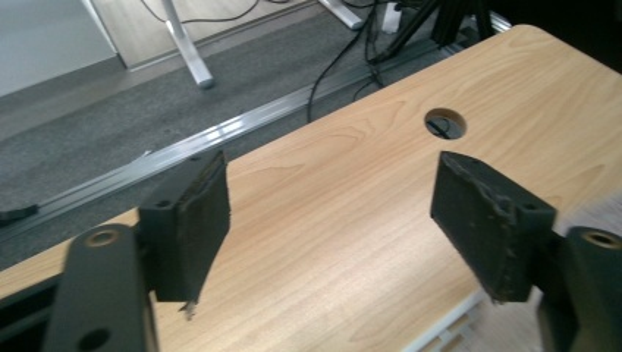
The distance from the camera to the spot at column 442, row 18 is 1.36m.
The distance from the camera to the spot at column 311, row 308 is 0.27m.
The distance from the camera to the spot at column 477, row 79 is 0.41m.
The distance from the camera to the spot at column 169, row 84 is 1.33m.
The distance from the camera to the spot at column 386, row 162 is 0.35m.
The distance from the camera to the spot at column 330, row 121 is 0.38m.
